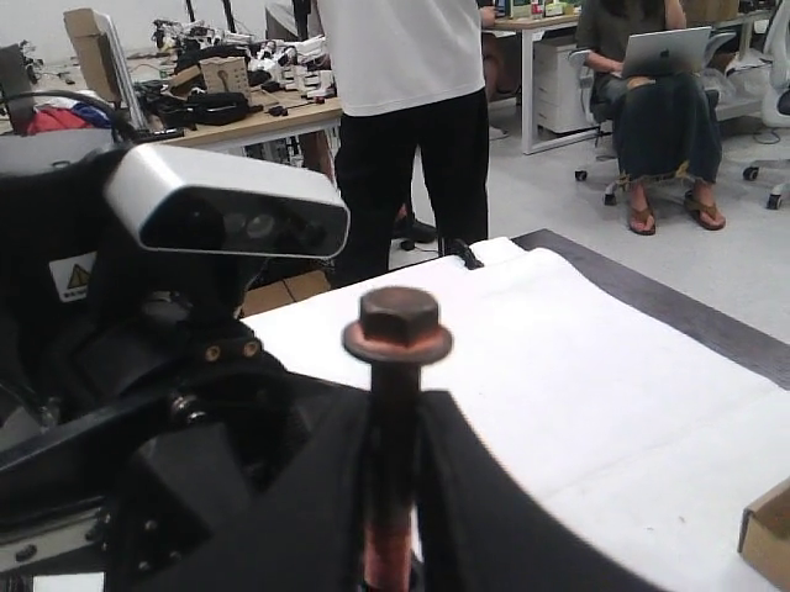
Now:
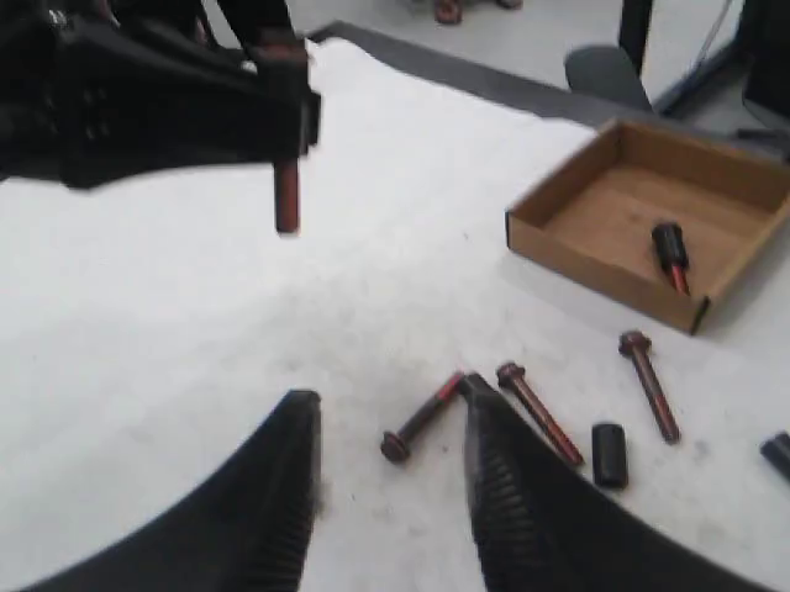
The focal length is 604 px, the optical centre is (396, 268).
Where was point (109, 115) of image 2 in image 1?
moved
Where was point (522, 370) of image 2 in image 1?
out of view
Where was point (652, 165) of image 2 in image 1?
out of view
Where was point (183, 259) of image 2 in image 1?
hidden
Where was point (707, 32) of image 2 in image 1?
out of view
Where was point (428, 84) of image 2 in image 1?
[643, 317]
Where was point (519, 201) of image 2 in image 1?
[764, 502]
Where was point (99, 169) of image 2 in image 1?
moved
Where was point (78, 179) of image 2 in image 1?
moved
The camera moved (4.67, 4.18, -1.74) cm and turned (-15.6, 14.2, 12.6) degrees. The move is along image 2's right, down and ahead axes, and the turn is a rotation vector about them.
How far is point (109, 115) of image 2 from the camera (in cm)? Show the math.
In image 1: it moved, so can't triangulate
Estimated depth ≈ 19.5 cm
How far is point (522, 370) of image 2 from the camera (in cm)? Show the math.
In image 1: out of view, so can't triangulate
Estimated depth ≈ 38.4 cm
